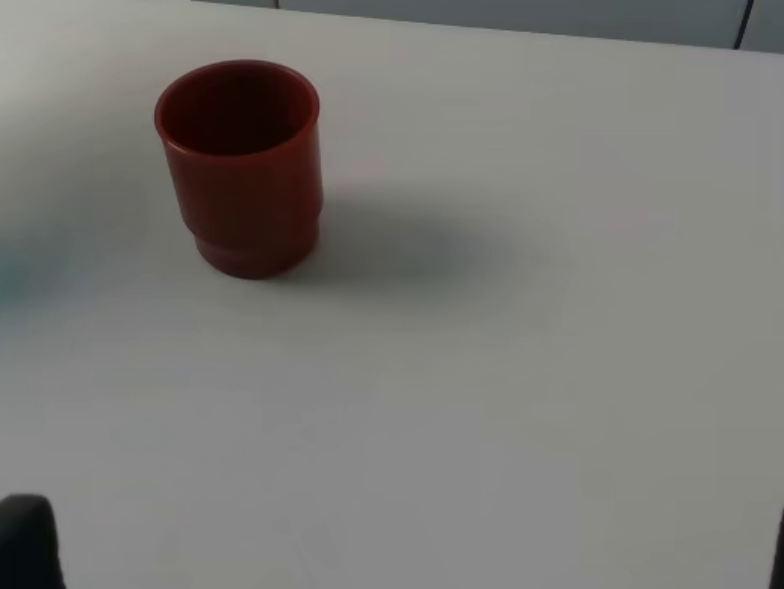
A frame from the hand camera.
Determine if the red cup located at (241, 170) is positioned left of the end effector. Yes
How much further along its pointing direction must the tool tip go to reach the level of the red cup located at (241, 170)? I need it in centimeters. 28.7 cm
